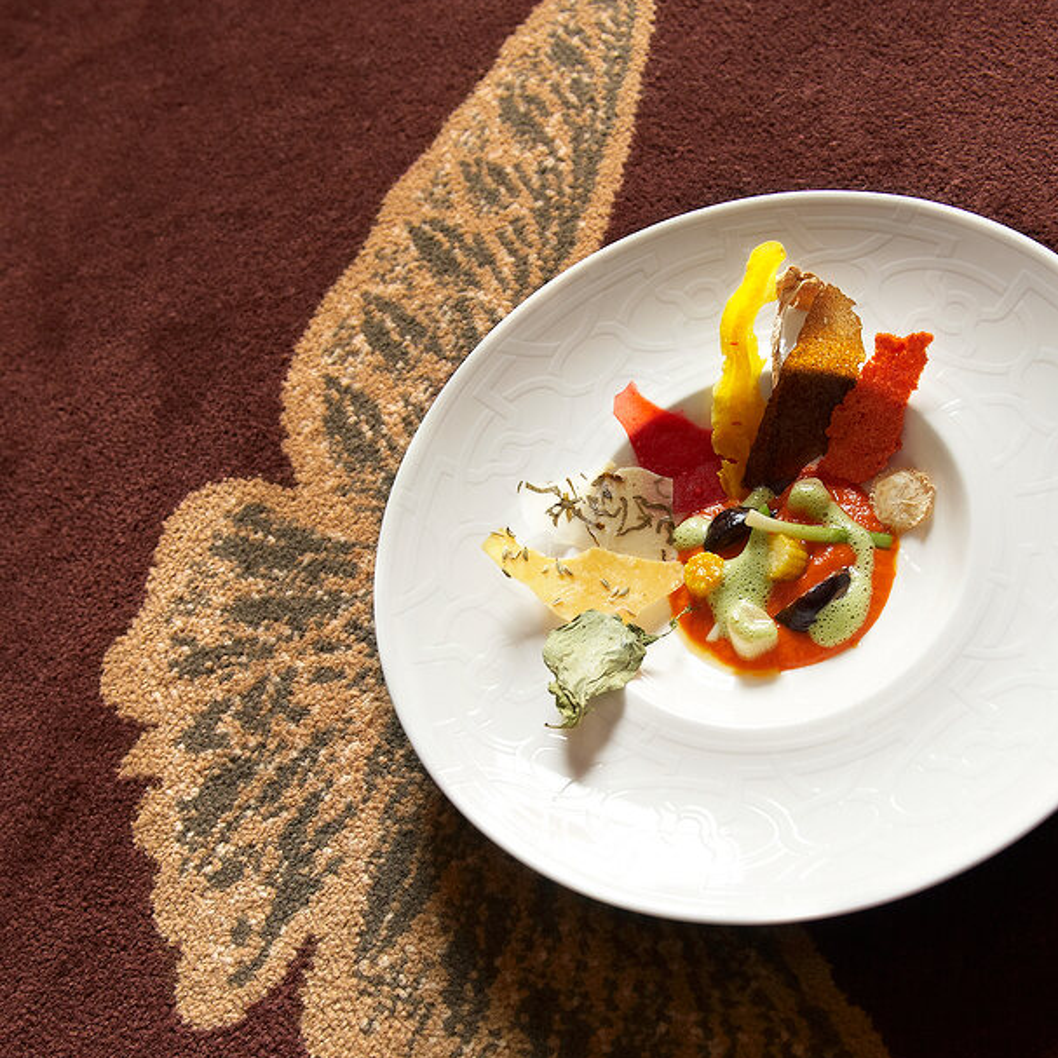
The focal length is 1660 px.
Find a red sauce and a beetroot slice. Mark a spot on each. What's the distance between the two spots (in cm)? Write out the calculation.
Red sauce: pixel (792, 591), depth ≈ 55.5 cm
Beetroot slice: pixel (670, 450), depth ≈ 57.6 cm
Gap across the image ≈ 6.4 cm
Depth gap = 57.6 - 55.5 = 2.1 cm
Straight-line distance = √(gap across the image² + depth gap²) = √(6.4² + 2.1²) = 6.7 cm
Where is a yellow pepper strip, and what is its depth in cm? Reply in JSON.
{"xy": [743, 366], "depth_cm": 54.7}
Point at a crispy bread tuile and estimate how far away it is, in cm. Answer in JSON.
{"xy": [806, 386], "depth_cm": 54.2}
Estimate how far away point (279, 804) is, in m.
0.608
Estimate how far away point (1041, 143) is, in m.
0.662
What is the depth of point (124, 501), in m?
0.694
